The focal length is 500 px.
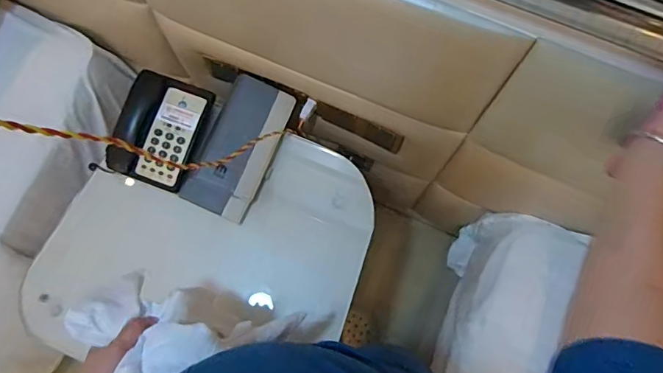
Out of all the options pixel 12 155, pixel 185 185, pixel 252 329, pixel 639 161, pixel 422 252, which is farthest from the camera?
pixel 422 252

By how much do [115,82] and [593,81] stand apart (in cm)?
100.7

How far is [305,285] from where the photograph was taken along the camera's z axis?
951 mm

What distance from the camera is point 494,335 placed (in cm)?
92.9

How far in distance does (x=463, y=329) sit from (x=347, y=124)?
46.9 centimetres

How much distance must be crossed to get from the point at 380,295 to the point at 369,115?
0.671 metres

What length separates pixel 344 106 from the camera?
1015 mm

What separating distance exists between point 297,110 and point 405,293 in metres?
0.712

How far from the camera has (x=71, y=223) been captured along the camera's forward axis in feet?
3.188

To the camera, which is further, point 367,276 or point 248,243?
point 367,276

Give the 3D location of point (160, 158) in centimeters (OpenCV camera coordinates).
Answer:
(-33.2, -5.3, 96.3)

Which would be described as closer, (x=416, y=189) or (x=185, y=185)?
(x=185, y=185)

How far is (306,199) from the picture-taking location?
988mm

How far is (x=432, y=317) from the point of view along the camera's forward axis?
1.409m

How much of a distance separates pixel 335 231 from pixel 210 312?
0.274m

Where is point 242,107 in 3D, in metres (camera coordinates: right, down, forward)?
(-0.178, -0.156, 0.994)

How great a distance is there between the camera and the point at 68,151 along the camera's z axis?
1109 mm

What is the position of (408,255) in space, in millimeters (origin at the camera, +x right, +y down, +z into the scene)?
(230, 207, 1505)

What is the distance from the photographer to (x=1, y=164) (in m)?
1.165

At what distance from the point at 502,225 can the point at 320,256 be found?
1.286 feet

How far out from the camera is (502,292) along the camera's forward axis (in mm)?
954

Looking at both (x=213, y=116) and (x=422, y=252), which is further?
(x=422, y=252)

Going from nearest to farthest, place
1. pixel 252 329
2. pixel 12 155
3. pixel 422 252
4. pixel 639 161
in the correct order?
pixel 639 161 < pixel 252 329 < pixel 12 155 < pixel 422 252
